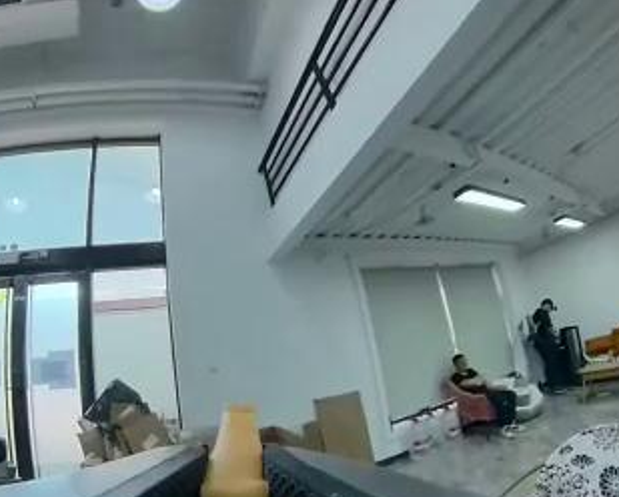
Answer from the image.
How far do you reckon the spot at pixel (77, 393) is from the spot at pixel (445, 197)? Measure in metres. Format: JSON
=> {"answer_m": 4.37}
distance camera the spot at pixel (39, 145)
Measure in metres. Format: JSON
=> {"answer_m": 3.03}
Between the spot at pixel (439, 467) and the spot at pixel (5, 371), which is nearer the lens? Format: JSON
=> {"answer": "spot at pixel (5, 371)"}
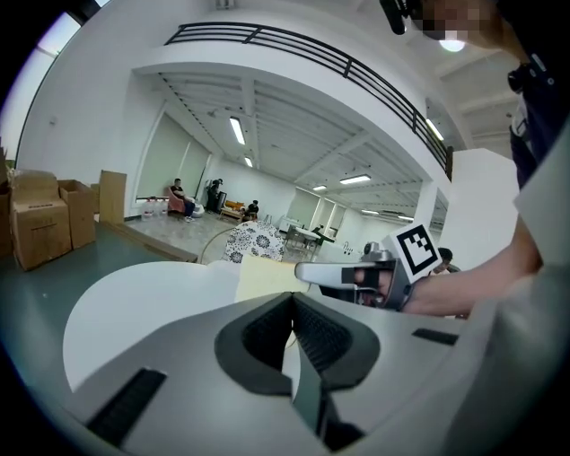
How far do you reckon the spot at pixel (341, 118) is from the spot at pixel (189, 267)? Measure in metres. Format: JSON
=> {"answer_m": 2.53}
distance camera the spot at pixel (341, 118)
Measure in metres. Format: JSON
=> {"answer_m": 1.66}
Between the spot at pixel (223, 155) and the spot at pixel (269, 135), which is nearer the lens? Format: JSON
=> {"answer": "spot at pixel (269, 135)"}
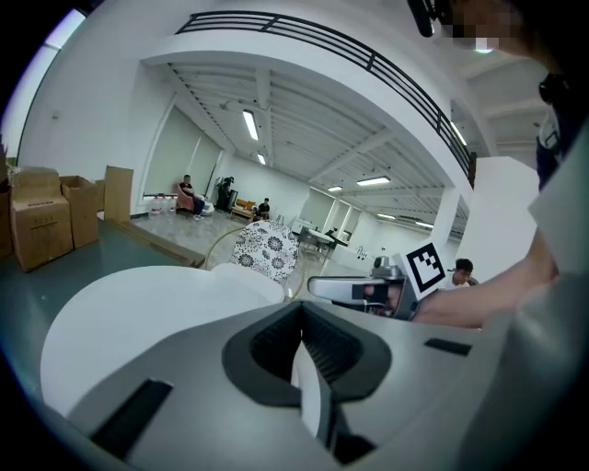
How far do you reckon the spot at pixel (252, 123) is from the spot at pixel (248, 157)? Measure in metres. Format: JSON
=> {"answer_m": 3.05}
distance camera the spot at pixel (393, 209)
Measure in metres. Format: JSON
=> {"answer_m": 4.77}
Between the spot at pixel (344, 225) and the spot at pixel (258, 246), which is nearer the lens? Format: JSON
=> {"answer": "spot at pixel (258, 246)"}
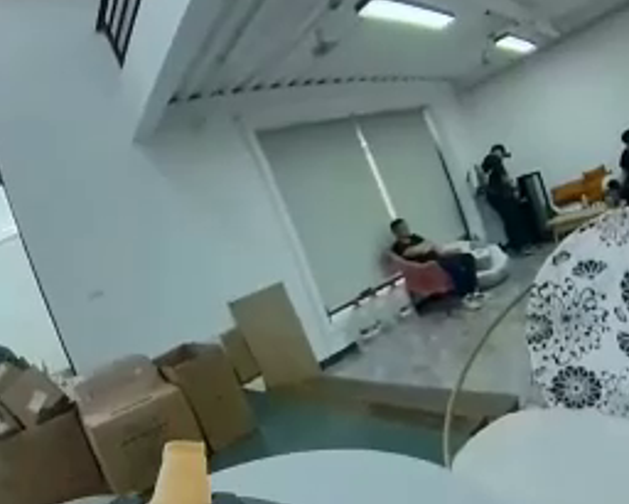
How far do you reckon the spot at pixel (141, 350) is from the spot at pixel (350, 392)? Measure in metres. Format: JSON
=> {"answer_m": 1.62}
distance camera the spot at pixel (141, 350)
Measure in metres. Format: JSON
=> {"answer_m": 2.60}
